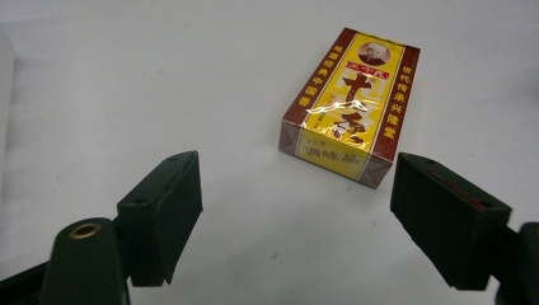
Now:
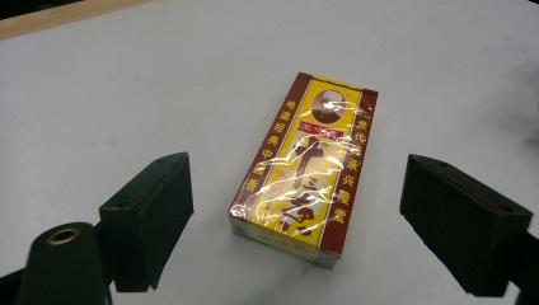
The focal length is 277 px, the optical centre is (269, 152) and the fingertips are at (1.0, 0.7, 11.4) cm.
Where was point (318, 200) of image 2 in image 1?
[368, 118]
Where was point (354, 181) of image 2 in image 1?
[401, 109]
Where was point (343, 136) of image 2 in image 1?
[389, 76]
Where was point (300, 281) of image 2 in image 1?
[344, 198]
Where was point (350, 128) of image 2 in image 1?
[395, 71]
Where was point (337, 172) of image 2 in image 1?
[385, 101]
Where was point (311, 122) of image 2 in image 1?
[358, 63]
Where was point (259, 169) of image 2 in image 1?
[311, 91]
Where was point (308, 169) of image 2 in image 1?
[357, 96]
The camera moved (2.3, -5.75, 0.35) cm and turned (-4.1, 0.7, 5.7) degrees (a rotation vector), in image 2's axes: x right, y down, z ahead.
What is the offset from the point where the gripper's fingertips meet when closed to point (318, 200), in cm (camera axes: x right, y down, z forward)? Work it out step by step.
Same point in image 1: (368, 118)
Lens distortion: small
Corrected for the turn = (368, 118) rotated by (4.1, -0.7, -5.7) degrees = (361, 88)
Shift in y = 88 - 200 = -112 px
Pixels from centre = 88 - 152 = -64 px
Depth = (focal length * move down - pixels from centre * move ahead) / shift = (277 * (-5.75) - (-64) * 0.35) / (-112) = (-1592.75 - (-22.4)) / (-112) = -1570.35 / (-112) = 14.0 cm
Right of the camera = (x - centre x) * depth / focal length = (318 - 269) * 14.0 / 277 = 2.5 cm
Down from the camera = (y - centre y) * depth / focal length = (200 - 152) * 14.0 / 277 = 2.4 cm
Offset = (right, down, depth) - fingertips = (2.5, 2.4, 14.0) - (1.0, 0.7, 11.4) = (1.5, 1.7, 2.6) cm
Between the fingers? no
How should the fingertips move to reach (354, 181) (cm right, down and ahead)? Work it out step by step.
Same point in image 1: (401, 109)
Lens distortion: small
Corrected for the turn = (401, 109) rotated by (4.1, -0.7, -5.7) degrees = (393, 76)
Shift in y = 76 - 181 = -105 px
Pixels from centre = 76 - 152 = -76 px
Depth = (focal length * move down - pixels from centre * move ahead) / shift = (277 * (-5.75) - (-76) * 0.35) / (-105) = (-1592.75 - (-26.6)) / (-105) = -1566.15 / (-105) = 14.9 cm
Right of the camera = (x - centre x) * depth / focal length = (354 - 269) * 14.9 / 277 = 4.6 cm
Down from the camera = (y - centre y) * depth / focal length = (181 - 152) * 14.9 / 277 = 1.6 cm
Offset = (right, down, depth) - fingertips = (4.6, 1.6, 14.9) - (1.0, 0.7, 11.4) = (3.6, 0.9, 3.5) cm
Between the fingers? no
